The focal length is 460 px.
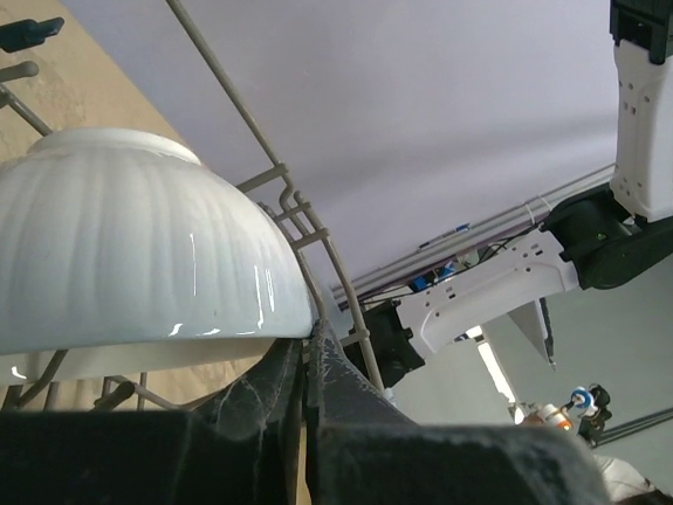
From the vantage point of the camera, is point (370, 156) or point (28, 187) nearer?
point (28, 187)

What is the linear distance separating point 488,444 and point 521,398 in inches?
123.18

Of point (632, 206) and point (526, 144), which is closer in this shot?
point (632, 206)

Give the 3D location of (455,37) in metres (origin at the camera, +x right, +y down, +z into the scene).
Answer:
(0.157, -0.282, 0.594)

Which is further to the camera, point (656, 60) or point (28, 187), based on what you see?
point (656, 60)

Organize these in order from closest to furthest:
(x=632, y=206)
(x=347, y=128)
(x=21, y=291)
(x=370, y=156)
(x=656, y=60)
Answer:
1. (x=21, y=291)
2. (x=656, y=60)
3. (x=632, y=206)
4. (x=347, y=128)
5. (x=370, y=156)

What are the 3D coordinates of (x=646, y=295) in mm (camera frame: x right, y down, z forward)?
(1925, 265, 2801)

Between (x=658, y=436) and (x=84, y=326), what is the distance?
327.4 cm

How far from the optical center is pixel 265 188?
0.721 m

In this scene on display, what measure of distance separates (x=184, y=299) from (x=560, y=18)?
2.246 feet

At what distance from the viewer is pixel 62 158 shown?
11.5 cm

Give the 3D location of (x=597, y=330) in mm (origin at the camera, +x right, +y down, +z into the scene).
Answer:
(1623, 483, 2811)

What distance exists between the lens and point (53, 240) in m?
0.094

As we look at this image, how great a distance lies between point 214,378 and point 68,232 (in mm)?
323

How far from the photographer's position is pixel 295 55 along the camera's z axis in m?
0.565

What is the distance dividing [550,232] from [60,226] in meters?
0.504

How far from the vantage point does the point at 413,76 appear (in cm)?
62.4

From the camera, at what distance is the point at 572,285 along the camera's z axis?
19.52 inches

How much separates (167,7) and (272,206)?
1.100 ft

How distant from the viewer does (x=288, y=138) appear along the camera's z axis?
2.149ft

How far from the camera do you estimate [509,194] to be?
86.3 centimetres

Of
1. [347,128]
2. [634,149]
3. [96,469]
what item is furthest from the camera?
[347,128]

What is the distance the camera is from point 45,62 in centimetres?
35.7
